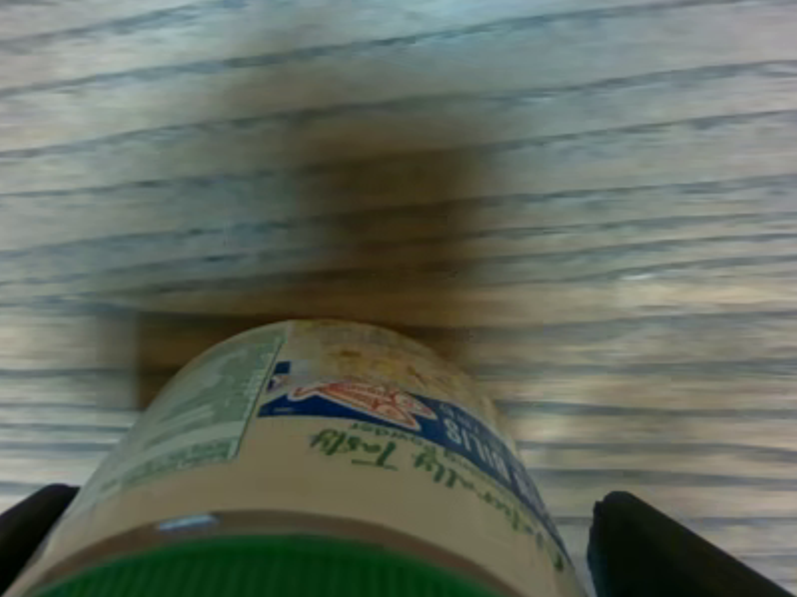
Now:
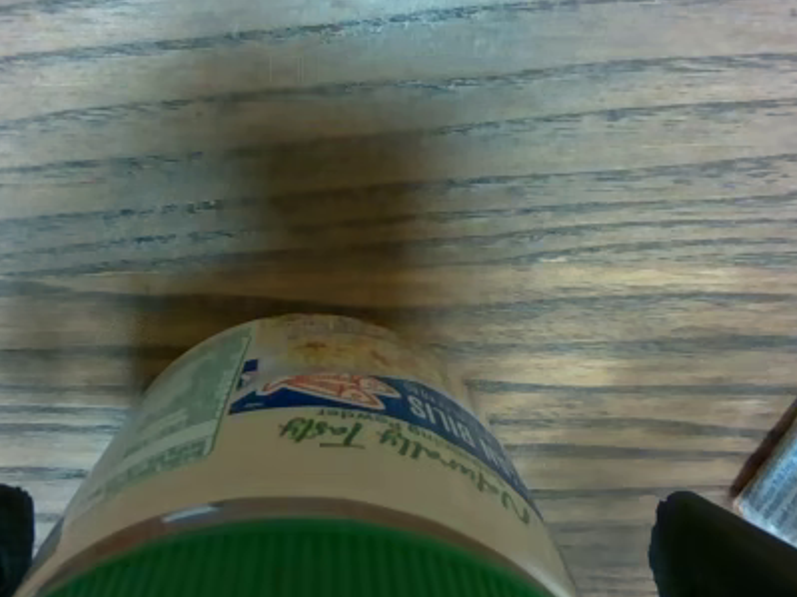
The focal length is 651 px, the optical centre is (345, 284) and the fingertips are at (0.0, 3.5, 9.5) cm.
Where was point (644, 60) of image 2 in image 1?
[736, 65]
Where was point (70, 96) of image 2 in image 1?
[142, 117]
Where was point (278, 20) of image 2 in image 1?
[350, 35]
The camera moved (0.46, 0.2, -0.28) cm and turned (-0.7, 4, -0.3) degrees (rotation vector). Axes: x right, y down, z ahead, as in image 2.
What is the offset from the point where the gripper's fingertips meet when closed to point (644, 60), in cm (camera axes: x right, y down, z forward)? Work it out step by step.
In image 1: (736, 65)
Lens distortion: small
Without the rotation = (736, 65) rotated by (0.7, -4, 0.3) degrees = (679, 67)
Shift in x = 679 - 644 = 35 px
Pixels from centre = 679 - 345 = 334 px
Depth = (focal length · move right - pixels from centre · move ahead) / shift = (651 · 0.46 - 334 · (-0.28)) / 35 = (299.46 - (-93.52)) / 35 = 392.98 / 35 = 11.2 cm
Right of the camera = (x - centre x) · depth / focal length = (644 - 345) · 11.2 / 651 = 5.1 cm
Down from the camera = (y - centre y) · depth / focal length = (60 - 284) · 11.2 / 651 = -3.9 cm
Offset = (right, down, depth) - fingertips = (5.1, -3.9, 11.2) - (0.0, 3.5, 9.5) = (5.1, -7.4, 1.7) cm
Is that point where the fingertips would close? no
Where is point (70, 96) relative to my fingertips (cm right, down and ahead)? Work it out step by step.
In image 1: (142, 117)
Lens distortion: small
Without the rotation = (142, 117) rotated by (0.7, -4, 0.3) degrees = (91, 103)
Shift in x = 91 - 70 = 21 px
Pixels from centre = 91 - 345 = -254 px
Depth = (focal length · move right - pixels from centre · move ahead) / shift = (651 · 0.46 - (-254) · (-0.28)) / 21 = (299.46 - 71.12) / 21 = 228.34 / 21 = 10.9 cm
Right of the camera = (x - centre x) · depth / focal length = (70 - 345) · 10.9 / 651 = -4.6 cm
Down from the camera = (y - centre y) · depth / focal length = (96 - 284) · 10.9 / 651 = -3.1 cm
Offset = (right, down, depth) - fingertips = (-4.6, -3.1, 10.9) - (0.0, 3.5, 9.5) = (-4.6, -6.6, 1.4) cm
Is that point where the fingertips would close? no
